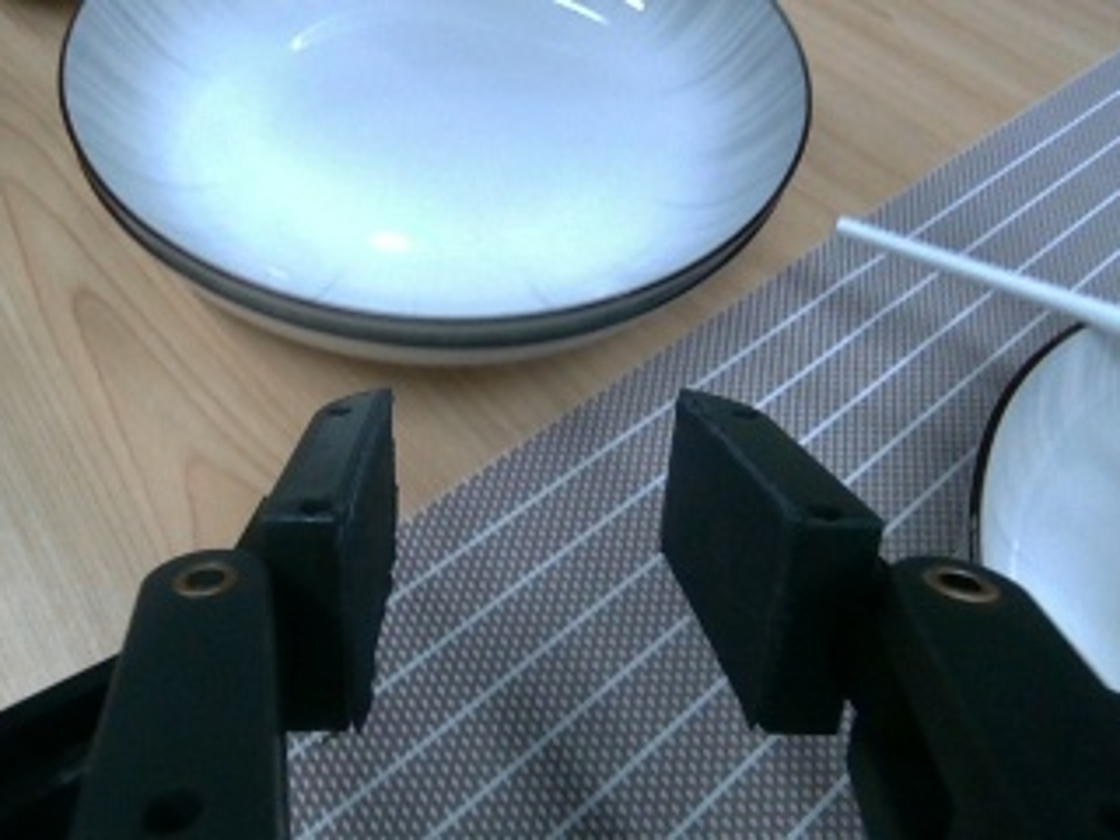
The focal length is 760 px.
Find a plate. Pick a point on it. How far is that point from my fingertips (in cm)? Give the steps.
Where the fingertips would meet: pixel (517, 463), depth ≈ 11.2 cm
Plate: pixel (439, 180), depth ≈ 20.0 cm
Forward = object depth − fingertip depth = 20.0 − 11.2 = 8.8 cm
Right of the fingertips ≈ -1.4 cm
Down from the fingertips ≈ -6.9 cm
Distance = √(forward² + right² + down²) = √(8.8² + (-1.4)² + (-6.9)²) = 11.3 cm
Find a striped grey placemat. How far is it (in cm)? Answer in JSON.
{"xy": [558, 729], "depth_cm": 14.0}
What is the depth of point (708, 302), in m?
0.196
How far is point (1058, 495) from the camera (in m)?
0.159
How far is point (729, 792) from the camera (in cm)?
13.5
